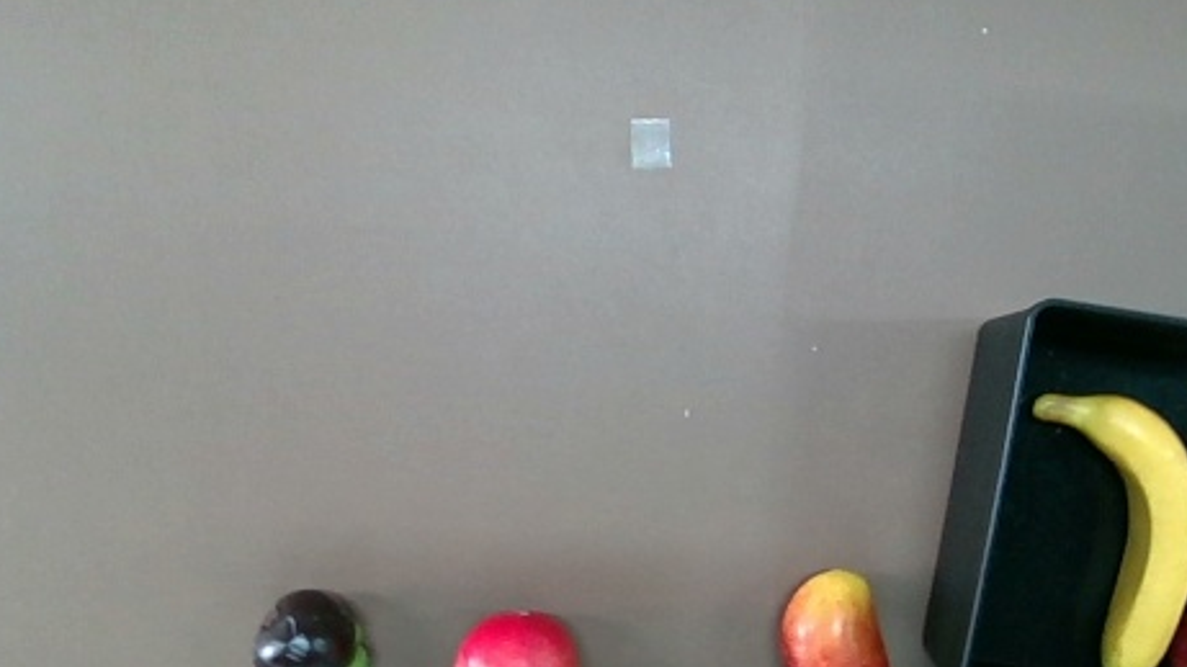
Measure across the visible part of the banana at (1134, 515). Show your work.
Real span ≈ 15.9 cm
Edge pixels: (1102, 395), (1168, 641)
Span in the image = √((1168 - 1102)² + (641 - 395)²) = 255 px
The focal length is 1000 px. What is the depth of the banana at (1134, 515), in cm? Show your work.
Depth = focal length × real span / span in the image = 1000 × 15.9 / 255 = 62.4 cm
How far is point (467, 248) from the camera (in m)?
0.616
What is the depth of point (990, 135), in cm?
61.1
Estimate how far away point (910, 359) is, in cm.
62.8
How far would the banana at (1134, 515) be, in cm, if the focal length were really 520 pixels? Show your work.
Depth = focal length × real span / span in the image = 520 × 15.9 / 255 = 32.4 cm
